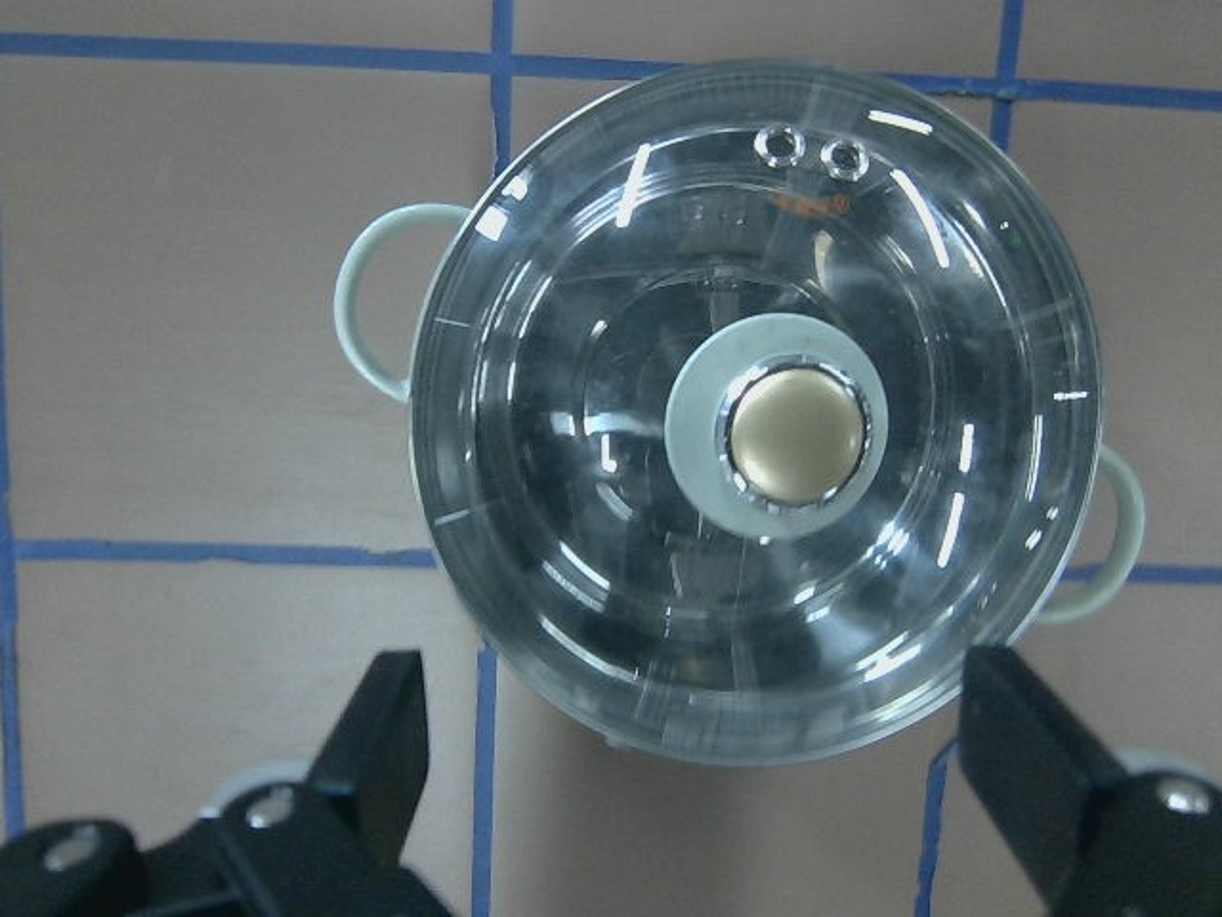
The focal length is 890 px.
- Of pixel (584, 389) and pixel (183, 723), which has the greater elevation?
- Pixel (584, 389).
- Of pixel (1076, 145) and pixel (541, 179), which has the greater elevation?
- Pixel (541, 179).
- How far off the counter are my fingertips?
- About 28.6 centimeters.
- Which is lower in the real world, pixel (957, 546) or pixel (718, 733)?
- Pixel (957, 546).
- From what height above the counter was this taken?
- About 43.8 centimeters.
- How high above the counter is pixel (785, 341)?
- About 17.7 centimeters.
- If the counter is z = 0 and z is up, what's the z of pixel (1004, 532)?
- About 12.2 centimeters.
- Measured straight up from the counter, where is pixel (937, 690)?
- About 14.1 centimeters.
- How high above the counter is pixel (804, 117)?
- About 12.4 centimeters.
